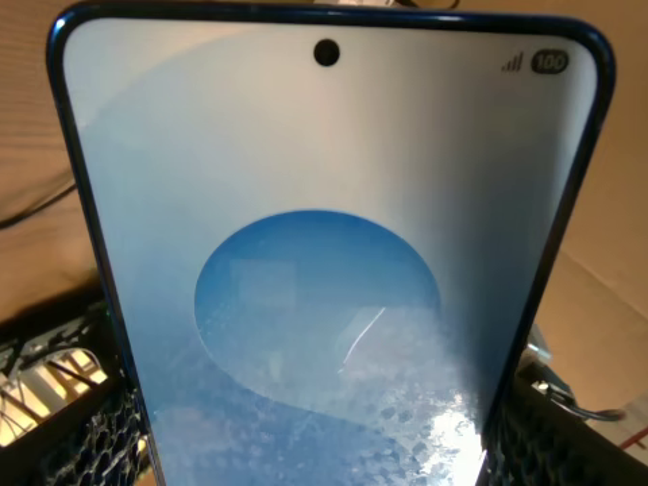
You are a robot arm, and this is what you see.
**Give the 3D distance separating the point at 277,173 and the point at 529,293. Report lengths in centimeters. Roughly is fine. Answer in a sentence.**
As the crow flies, the point at 277,173 to the point at 529,293 is 5cm.

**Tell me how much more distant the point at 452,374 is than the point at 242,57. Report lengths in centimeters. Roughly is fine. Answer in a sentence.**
Measured from the camera, the point at 452,374 sits behind the point at 242,57 by 2cm.

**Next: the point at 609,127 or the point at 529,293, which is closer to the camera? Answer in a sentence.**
Between the point at 609,127 and the point at 529,293, the lens is nearest to the point at 529,293.

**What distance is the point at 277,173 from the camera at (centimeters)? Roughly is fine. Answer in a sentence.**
In camera coordinates, the point at 277,173 has a depth of 7cm.

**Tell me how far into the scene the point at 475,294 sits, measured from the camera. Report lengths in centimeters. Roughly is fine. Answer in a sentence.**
The image puts the point at 475,294 at a depth of 7cm.

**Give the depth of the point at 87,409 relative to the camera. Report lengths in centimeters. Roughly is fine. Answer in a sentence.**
Judging by eye, the point at 87,409 is 7cm from the camera.

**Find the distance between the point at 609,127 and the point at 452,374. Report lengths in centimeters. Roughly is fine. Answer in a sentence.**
Going straight from the point at 609,127 to the point at 452,374 covers 85cm.

